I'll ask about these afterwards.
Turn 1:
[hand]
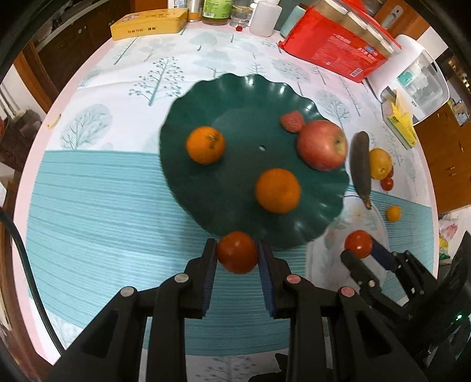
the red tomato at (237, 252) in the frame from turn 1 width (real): 2.6cm
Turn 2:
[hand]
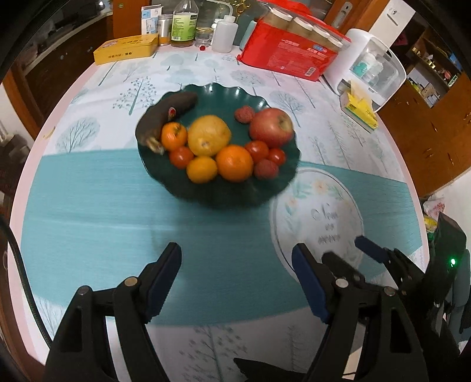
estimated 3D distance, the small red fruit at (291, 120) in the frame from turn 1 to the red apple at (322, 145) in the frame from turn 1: 5.8cm
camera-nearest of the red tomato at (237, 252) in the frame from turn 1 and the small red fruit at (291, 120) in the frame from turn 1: The red tomato
